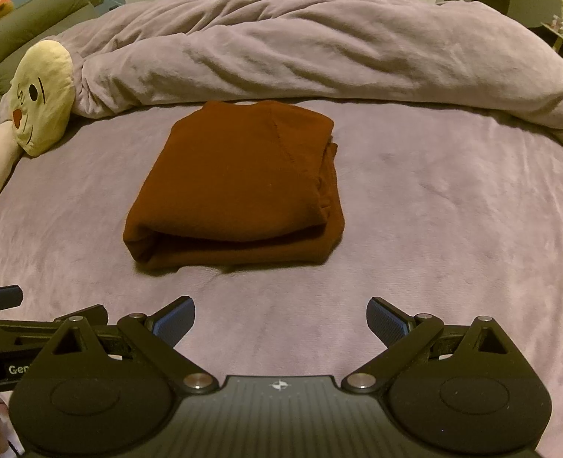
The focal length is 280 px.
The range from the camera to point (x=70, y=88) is 415 millimeters.
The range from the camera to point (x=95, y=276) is 290 millimeters.
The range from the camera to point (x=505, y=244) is 253 millimeters.
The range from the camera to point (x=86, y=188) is 385 millimeters.
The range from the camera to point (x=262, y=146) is 307 millimeters.
